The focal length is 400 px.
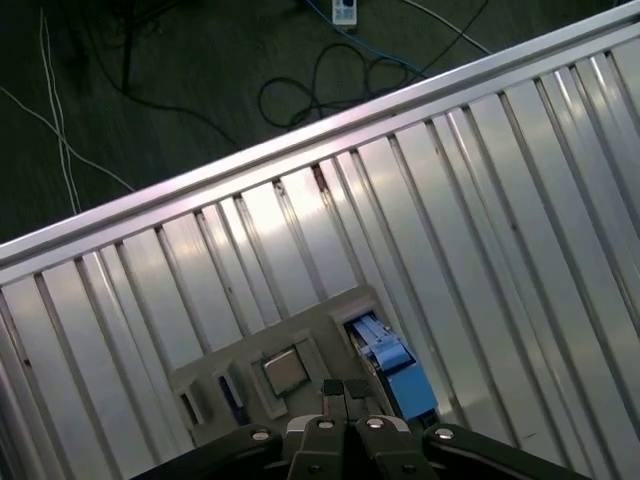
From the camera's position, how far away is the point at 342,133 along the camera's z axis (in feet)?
1.277

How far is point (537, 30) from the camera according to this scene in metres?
1.276

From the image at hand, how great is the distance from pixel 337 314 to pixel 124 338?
20.1 centimetres

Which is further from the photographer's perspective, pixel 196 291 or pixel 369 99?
pixel 369 99

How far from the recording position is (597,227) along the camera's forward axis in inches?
15.44

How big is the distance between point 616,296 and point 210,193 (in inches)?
16.16

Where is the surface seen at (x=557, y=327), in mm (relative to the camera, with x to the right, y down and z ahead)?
(236, 82, 387)

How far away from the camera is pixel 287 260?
0.378 metres

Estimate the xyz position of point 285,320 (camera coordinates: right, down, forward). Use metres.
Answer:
(-0.030, 0.070, 0.367)

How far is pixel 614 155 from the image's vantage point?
39.5 cm

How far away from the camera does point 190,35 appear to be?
1207mm

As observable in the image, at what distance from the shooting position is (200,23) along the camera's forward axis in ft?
3.968

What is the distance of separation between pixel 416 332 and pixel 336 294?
8.6 cm

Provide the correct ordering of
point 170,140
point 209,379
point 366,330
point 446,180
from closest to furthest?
point 366,330
point 209,379
point 446,180
point 170,140

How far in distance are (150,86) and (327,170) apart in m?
1.052

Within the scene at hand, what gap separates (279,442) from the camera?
107 mm

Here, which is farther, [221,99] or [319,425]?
[221,99]
